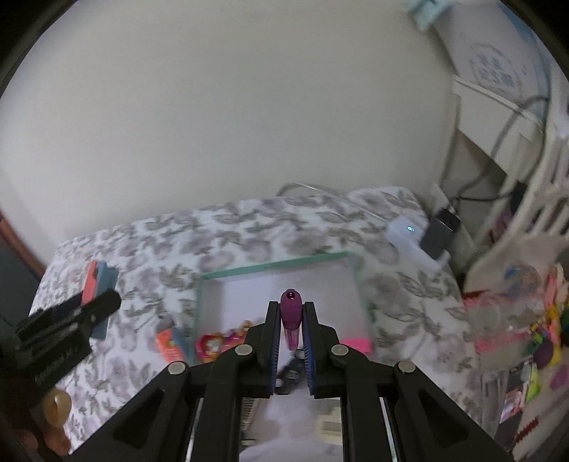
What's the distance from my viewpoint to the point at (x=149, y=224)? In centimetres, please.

47.5

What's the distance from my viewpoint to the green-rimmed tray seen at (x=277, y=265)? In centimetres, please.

32.3

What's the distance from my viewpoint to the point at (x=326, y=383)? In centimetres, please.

6.7

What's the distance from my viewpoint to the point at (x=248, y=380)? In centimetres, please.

6.8

